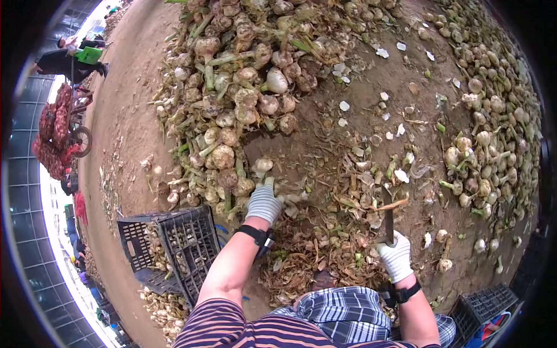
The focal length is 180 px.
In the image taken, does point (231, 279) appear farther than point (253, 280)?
No

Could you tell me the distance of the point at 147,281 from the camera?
50.5 centimetres

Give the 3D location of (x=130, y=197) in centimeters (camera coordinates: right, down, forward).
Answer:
(-92.3, 11.5, 80.8)

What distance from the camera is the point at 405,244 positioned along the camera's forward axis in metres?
0.300

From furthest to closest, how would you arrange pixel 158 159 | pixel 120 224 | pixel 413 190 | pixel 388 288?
pixel 158 159 → pixel 120 224 → pixel 413 190 → pixel 388 288

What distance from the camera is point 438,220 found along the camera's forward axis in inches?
14.84

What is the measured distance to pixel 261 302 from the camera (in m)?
0.561

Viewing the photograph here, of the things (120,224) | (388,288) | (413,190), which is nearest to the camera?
(388,288)

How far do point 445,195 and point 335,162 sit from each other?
0.386m

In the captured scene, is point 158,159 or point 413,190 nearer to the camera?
point 413,190

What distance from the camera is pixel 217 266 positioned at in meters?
0.300

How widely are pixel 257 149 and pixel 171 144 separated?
0.426 m

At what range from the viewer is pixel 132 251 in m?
0.552

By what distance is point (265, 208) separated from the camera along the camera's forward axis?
421mm

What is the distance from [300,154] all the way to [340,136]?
0.393ft

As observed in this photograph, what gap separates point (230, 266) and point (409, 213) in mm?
481

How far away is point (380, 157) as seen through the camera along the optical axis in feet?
1.415

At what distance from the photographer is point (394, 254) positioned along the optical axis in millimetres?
290

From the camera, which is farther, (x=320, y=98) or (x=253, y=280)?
(x=253, y=280)

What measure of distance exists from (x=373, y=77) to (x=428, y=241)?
20.43 inches

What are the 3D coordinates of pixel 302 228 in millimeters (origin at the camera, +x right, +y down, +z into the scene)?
(62, 140, 500)

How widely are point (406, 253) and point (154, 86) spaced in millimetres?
1242

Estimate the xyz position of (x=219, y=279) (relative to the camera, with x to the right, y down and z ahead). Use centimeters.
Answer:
(-11.0, 18.2, 27.4)
